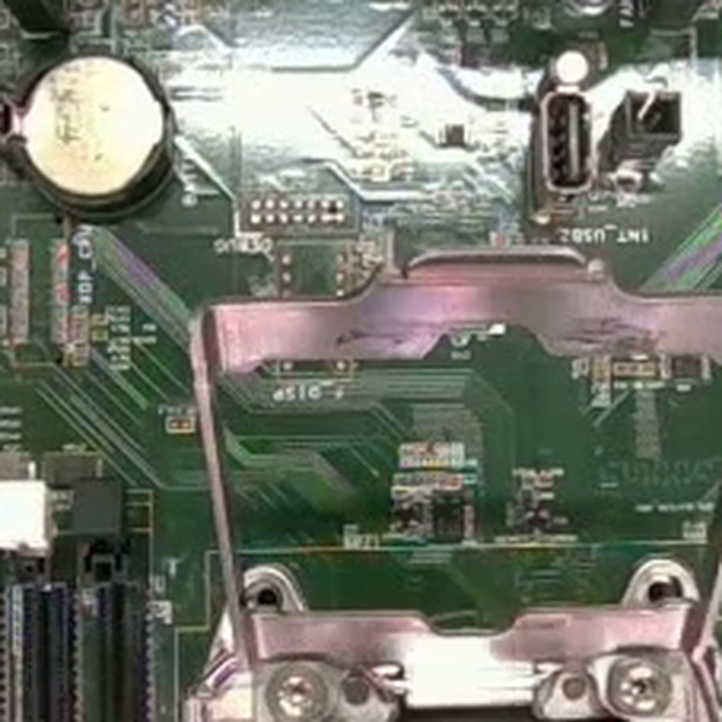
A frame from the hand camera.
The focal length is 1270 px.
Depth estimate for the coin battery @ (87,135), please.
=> 17.4 centimeters
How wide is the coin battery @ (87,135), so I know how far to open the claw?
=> 2.2 centimeters
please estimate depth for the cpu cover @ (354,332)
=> 17.7 centimeters
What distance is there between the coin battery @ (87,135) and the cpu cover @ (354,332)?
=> 4.6 centimeters
